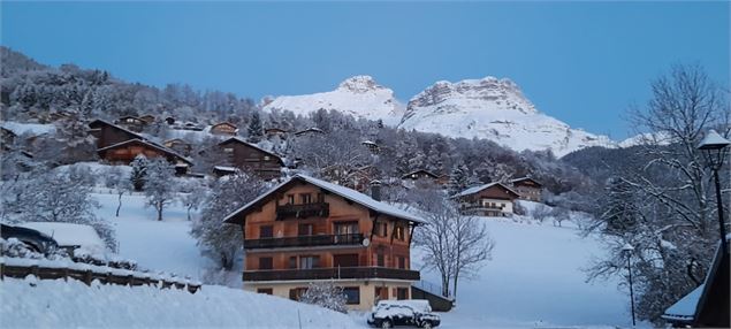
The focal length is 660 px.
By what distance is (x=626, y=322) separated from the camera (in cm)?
3656

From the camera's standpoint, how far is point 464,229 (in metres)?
51.0

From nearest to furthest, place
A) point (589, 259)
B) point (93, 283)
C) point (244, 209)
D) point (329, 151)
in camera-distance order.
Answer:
point (93, 283), point (244, 209), point (589, 259), point (329, 151)

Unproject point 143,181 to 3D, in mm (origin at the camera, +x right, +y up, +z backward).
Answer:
(-25581, -1922, -75688)

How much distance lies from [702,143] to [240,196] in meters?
42.4

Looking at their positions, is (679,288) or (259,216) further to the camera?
(259,216)

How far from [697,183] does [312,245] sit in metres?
23.6

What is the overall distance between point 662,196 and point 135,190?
60.9 metres

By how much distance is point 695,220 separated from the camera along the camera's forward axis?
27.9 metres

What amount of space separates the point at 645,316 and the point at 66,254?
2626cm

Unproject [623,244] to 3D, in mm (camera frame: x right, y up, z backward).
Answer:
(12154, -3771, -30984)

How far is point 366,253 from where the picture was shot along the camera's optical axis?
41.9m

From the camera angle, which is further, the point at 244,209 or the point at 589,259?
the point at 589,259

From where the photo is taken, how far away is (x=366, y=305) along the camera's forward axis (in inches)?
1604

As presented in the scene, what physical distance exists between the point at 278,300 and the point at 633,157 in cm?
1737

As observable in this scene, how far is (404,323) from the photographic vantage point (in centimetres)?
2889

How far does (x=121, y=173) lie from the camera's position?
7925cm

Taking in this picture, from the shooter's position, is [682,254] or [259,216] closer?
[682,254]

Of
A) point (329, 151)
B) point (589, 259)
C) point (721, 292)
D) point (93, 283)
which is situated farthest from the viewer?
point (329, 151)

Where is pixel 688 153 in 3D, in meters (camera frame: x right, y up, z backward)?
(13.56, 0.46, -27.56)

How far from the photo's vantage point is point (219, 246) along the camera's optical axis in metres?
49.7

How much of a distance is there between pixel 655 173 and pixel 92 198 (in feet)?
161

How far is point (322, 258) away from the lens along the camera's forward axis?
4288cm
